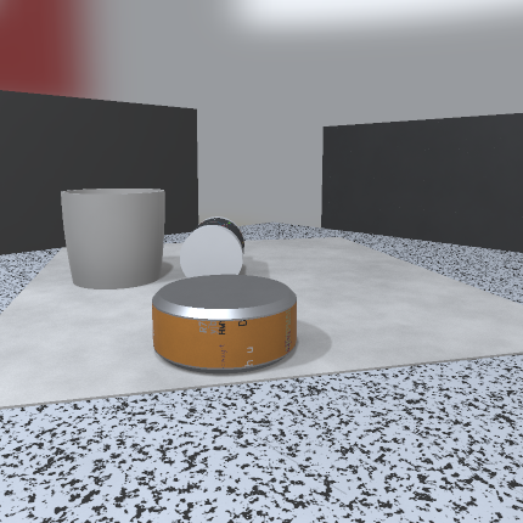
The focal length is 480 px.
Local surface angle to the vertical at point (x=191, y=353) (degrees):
0
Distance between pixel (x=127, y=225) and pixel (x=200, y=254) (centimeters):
6.7
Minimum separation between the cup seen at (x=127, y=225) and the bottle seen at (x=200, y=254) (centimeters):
2.2
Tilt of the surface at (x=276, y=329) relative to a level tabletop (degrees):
90
